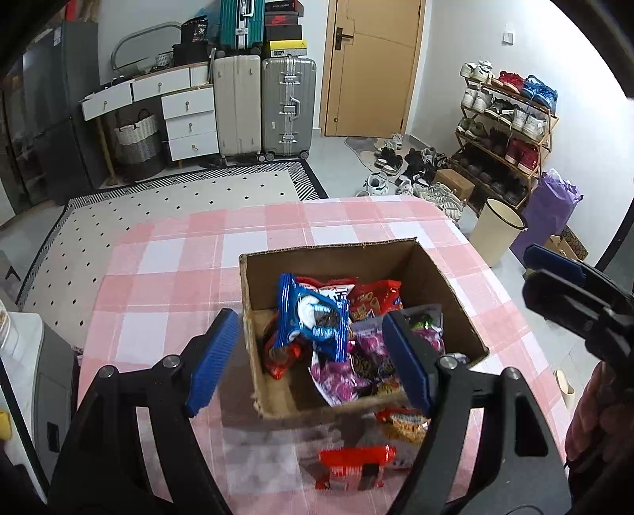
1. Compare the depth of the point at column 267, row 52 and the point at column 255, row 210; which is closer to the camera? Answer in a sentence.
Of the point at column 267, row 52 and the point at column 255, row 210, the shallower in depth is the point at column 255, row 210.
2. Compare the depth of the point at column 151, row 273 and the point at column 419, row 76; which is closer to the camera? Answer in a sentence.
Of the point at column 151, row 273 and the point at column 419, row 76, the shallower in depth is the point at column 151, row 273.
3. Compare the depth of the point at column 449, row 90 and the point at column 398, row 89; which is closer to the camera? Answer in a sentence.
Of the point at column 449, row 90 and the point at column 398, row 89, the shallower in depth is the point at column 449, row 90.
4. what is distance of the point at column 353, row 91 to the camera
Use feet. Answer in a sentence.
From the look of it, the point at column 353, row 91 is 6.9 feet from the camera.
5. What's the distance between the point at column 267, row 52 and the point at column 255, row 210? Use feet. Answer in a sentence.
The direct distance between the point at column 267, row 52 and the point at column 255, row 210 works out to 5.5 feet.
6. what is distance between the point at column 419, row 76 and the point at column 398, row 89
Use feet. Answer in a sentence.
Between the point at column 419, row 76 and the point at column 398, row 89, the distance is 1.1 feet.
